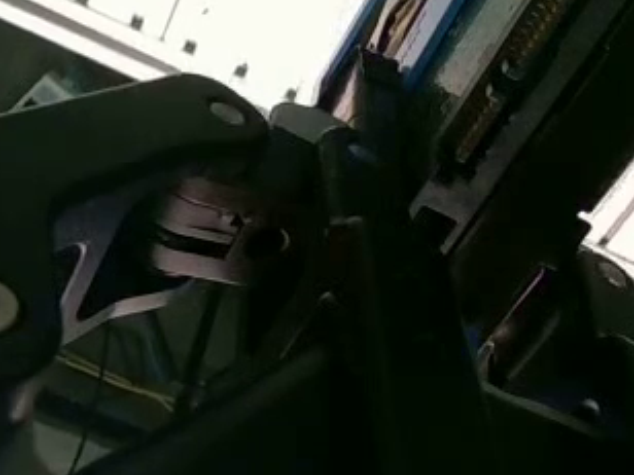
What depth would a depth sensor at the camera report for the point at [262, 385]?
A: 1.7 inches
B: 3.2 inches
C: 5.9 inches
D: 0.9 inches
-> B: 3.2 inches
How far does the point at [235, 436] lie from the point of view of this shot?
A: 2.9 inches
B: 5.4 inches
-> A: 2.9 inches
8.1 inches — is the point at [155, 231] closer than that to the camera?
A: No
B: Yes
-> B: Yes
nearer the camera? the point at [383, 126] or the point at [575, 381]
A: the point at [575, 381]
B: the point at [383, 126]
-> A: the point at [575, 381]
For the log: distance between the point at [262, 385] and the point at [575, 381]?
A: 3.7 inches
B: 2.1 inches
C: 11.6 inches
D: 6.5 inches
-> B: 2.1 inches
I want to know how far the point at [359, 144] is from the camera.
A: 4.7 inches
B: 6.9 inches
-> A: 4.7 inches
